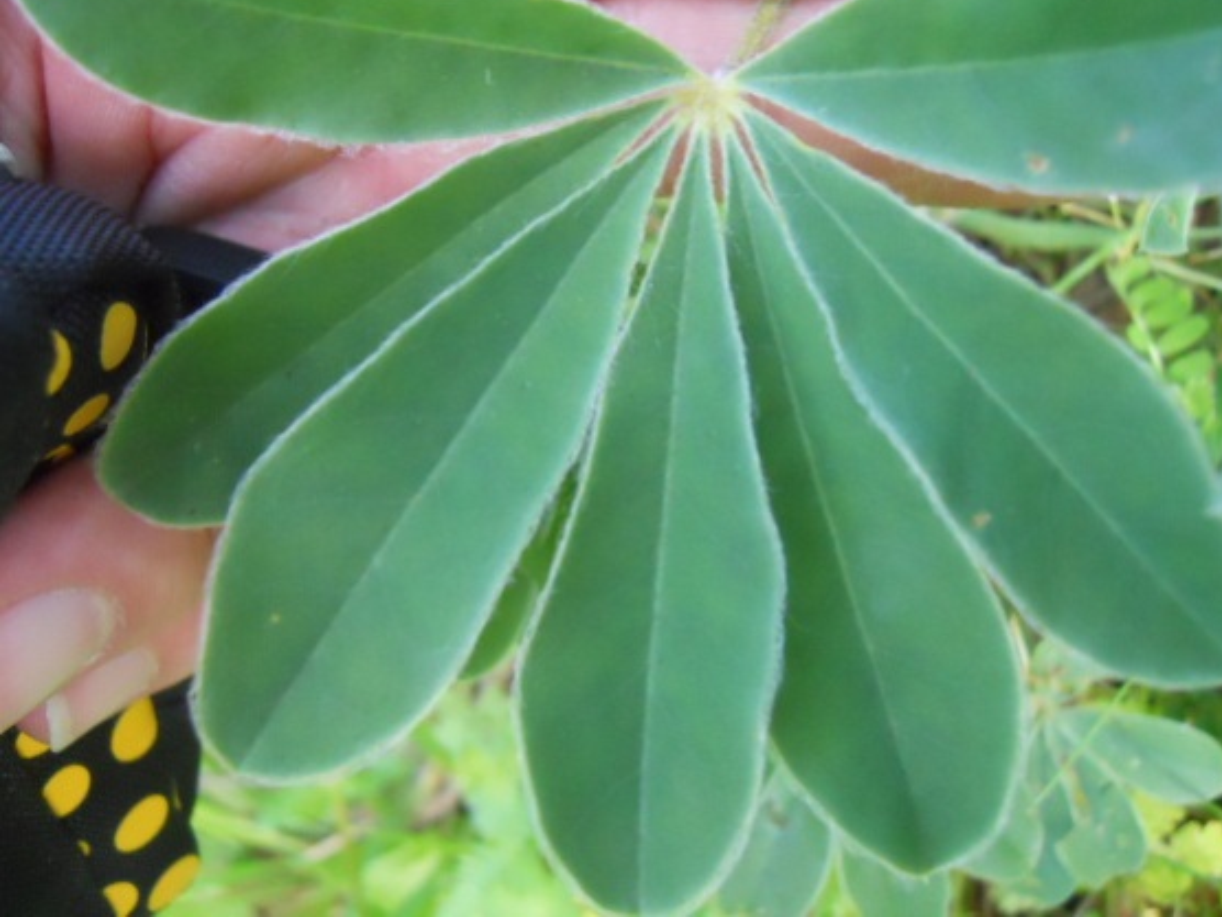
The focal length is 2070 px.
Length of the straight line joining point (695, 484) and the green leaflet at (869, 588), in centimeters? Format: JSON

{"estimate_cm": 1.6}

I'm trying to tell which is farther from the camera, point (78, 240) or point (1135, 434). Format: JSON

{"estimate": "point (78, 240)"}

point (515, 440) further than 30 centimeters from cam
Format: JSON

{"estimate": false}

